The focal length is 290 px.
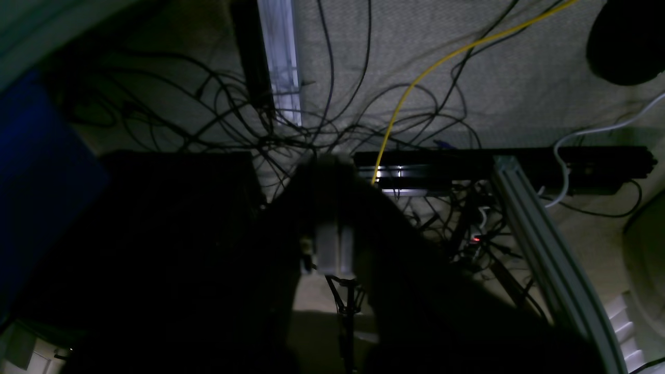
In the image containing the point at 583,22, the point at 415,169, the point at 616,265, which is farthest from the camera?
the point at 616,265

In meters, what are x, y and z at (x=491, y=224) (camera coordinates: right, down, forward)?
(0.471, 0.111, 0.849)

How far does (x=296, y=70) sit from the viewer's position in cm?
57.9

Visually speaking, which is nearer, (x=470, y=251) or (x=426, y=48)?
(x=426, y=48)

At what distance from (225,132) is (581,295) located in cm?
83.3

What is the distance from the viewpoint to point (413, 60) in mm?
600

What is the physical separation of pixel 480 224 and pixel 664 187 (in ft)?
1.756

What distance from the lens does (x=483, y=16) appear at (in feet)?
1.736

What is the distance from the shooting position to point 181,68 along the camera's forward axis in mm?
641

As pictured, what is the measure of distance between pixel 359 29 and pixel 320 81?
0.135m

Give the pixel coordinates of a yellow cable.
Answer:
[441, 61]

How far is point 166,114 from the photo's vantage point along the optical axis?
0.736 m

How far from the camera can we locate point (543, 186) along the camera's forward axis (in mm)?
719

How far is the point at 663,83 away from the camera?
1.970 feet

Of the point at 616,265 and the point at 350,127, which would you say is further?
the point at 616,265

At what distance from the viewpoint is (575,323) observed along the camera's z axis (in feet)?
1.470

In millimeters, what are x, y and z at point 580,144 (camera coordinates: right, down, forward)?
(634, -111, 724)

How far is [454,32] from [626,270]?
1.055 m
